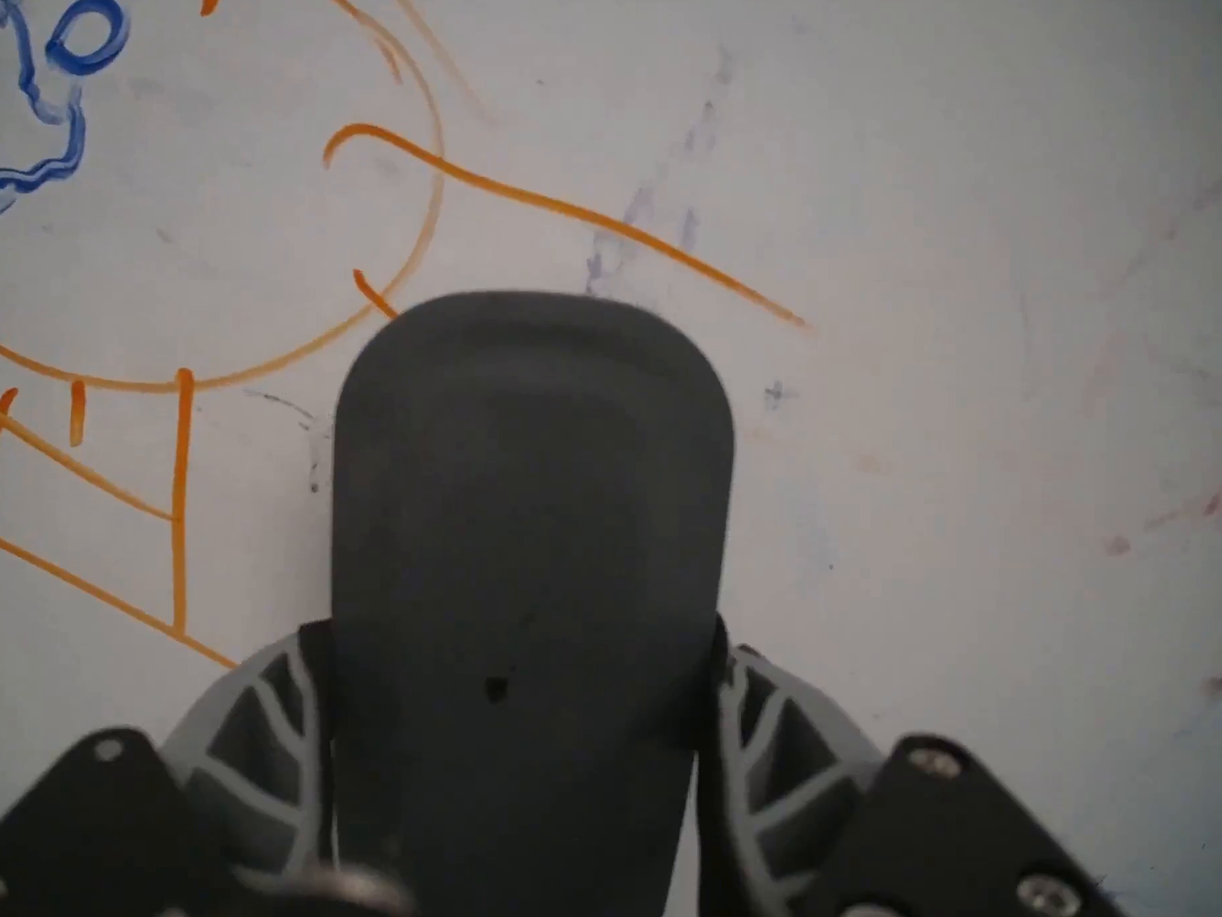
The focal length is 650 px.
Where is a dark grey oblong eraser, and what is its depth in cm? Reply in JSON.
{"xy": [532, 447], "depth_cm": 9.1}
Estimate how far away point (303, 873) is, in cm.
6.4
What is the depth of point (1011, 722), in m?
0.118
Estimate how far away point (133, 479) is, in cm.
12.3
